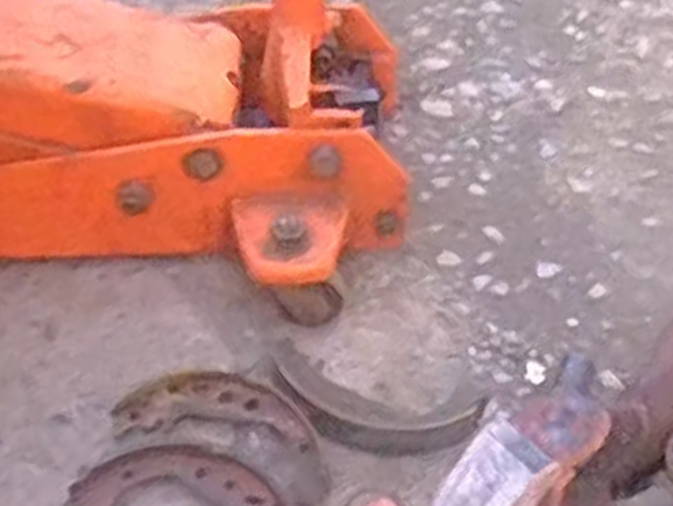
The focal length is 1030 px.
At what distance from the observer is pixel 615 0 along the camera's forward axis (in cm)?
117.0

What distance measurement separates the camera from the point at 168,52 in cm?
85.5

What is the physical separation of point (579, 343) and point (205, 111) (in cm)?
36.4

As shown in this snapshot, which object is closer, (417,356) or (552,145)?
(417,356)

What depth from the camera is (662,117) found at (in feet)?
3.401

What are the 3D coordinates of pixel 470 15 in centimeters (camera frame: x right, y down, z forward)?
(14.9, -26.4, 114.8)

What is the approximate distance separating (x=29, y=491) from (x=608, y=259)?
518mm

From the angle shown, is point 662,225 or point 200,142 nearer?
point 200,142

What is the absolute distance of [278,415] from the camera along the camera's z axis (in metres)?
0.787

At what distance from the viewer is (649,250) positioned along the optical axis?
92.3 centimetres

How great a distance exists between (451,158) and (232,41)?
0.245 metres

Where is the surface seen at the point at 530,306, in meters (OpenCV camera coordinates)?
(0.168, 0.046, 0.891)

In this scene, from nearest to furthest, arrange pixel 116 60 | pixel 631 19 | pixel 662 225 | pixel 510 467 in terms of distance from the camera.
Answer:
pixel 510 467
pixel 116 60
pixel 662 225
pixel 631 19

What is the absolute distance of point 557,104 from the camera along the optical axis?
3.444 feet

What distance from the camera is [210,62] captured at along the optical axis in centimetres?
86.4

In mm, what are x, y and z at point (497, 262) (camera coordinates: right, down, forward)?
(145, 9, 924)

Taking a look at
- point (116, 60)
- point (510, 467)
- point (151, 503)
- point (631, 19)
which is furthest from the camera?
point (631, 19)

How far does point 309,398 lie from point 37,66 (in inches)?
12.92

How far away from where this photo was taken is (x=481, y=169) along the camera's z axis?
39.18 inches

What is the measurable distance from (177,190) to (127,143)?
0.054 meters

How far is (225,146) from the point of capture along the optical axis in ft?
2.668

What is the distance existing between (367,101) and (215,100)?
0.123 meters

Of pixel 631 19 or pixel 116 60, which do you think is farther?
pixel 631 19
